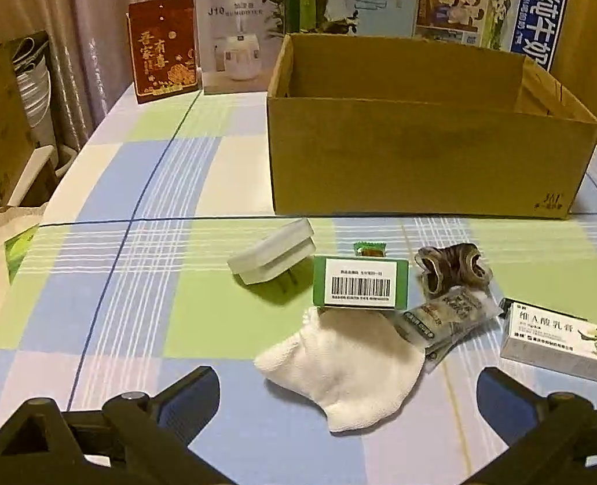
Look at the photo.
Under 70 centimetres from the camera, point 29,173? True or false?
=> false
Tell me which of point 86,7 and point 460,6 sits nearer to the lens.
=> point 460,6
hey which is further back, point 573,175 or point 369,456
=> point 573,175
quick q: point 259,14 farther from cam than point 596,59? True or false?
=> false
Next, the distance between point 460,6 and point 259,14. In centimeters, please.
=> 33.5
